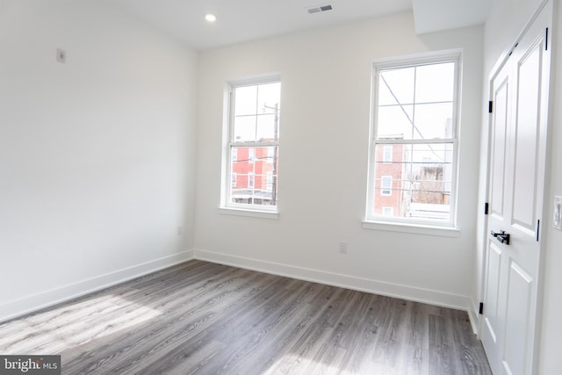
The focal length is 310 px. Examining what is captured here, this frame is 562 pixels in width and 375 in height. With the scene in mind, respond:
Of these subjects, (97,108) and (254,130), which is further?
(254,130)

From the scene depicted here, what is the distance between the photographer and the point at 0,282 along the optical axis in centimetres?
247

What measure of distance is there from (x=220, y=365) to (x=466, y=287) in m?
2.39

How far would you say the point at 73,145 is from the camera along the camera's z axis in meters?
2.94

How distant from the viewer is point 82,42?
2988mm

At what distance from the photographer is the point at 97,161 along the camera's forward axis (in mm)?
3152

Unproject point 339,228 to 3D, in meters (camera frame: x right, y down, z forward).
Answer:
(0.67, 0.47, 3.51)

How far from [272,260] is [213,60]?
112 inches

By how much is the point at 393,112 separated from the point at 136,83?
9.61 ft

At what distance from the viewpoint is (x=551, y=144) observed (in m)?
1.26

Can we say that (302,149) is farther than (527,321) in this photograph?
Yes

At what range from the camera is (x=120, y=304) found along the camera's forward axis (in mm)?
2869

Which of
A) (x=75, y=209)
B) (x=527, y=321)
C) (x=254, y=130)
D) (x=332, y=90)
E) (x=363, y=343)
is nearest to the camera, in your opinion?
(x=527, y=321)

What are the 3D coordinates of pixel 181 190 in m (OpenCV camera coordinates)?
(-1.38, 0.04, 4.24)

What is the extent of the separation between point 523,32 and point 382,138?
71.4 inches

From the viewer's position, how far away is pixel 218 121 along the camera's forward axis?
4.30 metres

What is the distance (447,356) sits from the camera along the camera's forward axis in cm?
217

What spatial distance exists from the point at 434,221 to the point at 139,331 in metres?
2.91

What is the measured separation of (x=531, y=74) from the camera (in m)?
1.50

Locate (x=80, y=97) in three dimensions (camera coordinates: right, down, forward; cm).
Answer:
(-195, -88, 299)

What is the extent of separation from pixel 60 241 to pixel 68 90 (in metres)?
1.42

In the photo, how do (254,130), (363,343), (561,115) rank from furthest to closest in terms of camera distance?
1. (254,130)
2. (363,343)
3. (561,115)

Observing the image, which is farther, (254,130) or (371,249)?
(254,130)
